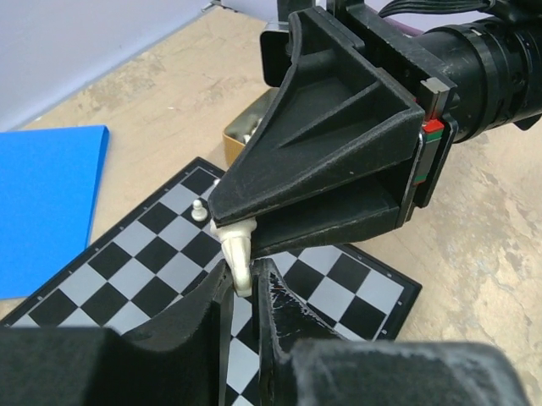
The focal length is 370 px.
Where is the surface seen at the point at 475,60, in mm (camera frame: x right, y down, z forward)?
(91, -64, 163)

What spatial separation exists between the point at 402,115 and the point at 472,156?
1.295 ft

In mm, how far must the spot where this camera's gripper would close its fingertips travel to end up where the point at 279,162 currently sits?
44

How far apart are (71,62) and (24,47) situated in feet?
0.24

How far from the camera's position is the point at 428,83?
0.13 meters

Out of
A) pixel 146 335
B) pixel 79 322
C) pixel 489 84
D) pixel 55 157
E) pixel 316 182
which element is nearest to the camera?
pixel 146 335

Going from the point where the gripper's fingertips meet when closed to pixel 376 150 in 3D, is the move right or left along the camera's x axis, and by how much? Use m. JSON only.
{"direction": "right", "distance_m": 0.047}

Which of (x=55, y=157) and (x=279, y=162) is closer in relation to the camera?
(x=279, y=162)

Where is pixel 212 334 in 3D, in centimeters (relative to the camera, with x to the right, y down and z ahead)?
(-1.3, 2.9, 8.1)

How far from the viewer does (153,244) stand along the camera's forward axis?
0.36 meters

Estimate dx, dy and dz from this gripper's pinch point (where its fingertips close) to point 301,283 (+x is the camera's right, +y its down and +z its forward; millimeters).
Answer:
(37, 48, 187)

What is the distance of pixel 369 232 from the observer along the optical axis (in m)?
0.17

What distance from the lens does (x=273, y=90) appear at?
47.3 cm

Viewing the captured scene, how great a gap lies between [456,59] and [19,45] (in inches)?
21.35

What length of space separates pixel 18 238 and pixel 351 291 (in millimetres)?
344

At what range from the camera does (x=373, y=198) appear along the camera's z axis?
161 millimetres

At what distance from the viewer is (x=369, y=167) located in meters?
0.14

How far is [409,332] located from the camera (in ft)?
1.06

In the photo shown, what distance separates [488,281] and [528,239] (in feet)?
0.25

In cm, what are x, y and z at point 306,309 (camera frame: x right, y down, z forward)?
(0.9, 2.8, 9.4)

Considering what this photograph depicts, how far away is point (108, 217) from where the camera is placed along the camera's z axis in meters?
0.40

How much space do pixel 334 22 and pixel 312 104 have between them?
0.148 ft

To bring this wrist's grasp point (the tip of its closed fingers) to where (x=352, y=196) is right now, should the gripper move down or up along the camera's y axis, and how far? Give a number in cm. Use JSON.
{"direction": "up", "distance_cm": 2.9}

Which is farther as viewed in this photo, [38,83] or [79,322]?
[38,83]

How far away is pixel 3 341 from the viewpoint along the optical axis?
32 millimetres

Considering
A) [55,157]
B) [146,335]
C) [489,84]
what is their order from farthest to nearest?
[55,157], [489,84], [146,335]
